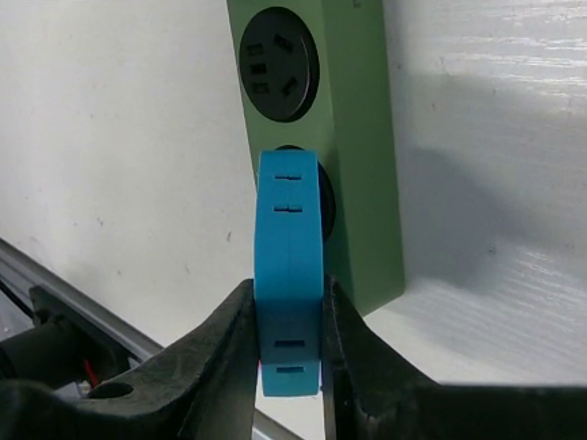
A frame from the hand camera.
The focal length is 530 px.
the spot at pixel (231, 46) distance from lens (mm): 234
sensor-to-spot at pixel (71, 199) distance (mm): 434
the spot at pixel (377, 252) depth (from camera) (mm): 187
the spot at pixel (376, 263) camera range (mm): 188
